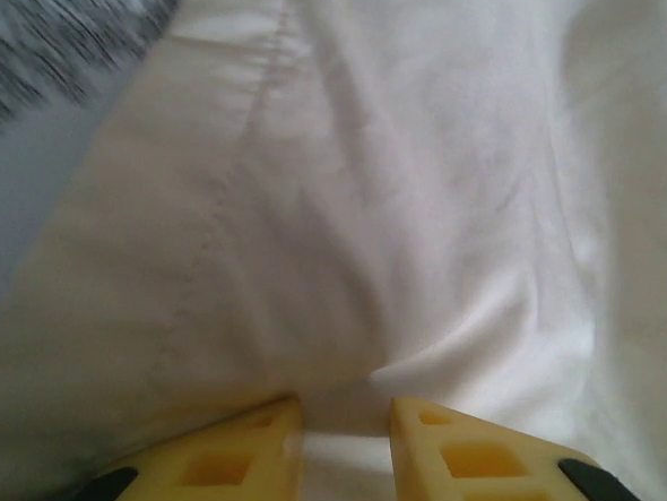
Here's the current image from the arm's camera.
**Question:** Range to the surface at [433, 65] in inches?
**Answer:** 5.1 in.

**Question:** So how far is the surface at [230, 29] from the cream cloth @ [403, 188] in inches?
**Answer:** 2.3 in.

